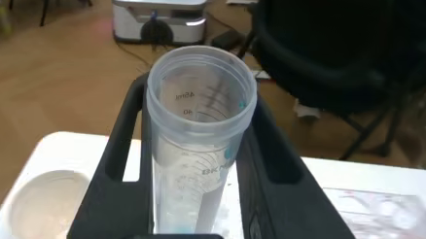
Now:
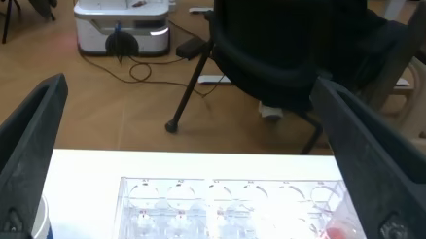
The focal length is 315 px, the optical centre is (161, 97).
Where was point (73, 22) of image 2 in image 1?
[110, 8]
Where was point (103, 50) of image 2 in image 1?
[138, 37]
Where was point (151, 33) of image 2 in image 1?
[187, 23]
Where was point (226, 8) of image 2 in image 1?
[272, 1]
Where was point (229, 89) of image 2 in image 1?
[265, 86]
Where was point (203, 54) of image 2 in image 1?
[241, 48]
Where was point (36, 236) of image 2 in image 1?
hidden
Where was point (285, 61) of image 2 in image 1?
[332, 60]
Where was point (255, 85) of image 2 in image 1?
[296, 83]
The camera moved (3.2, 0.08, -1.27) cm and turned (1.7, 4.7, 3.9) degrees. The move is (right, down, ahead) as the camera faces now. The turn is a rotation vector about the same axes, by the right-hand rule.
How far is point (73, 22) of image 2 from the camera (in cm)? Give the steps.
Same point in image 1: (110, 8)
Lens distortion: small
With the camera's turn undone = (110, 8) rotated by (-1.7, -4.7, -3.9) degrees = (78, 21)
Disparity in x = 78 - 73 = 5 px, too small to triangulate
Depth by eye: about 235.7 cm
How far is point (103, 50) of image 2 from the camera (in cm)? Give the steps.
Same point in image 1: (138, 37)
Lens distortion: small
With the camera's turn undone = (138, 37) rotated by (-1.7, -4.7, -3.9) degrees = (108, 49)
Disparity in x = 108 - 103 = 5 px, too small to triangulate
Depth by eye: about 195.9 cm
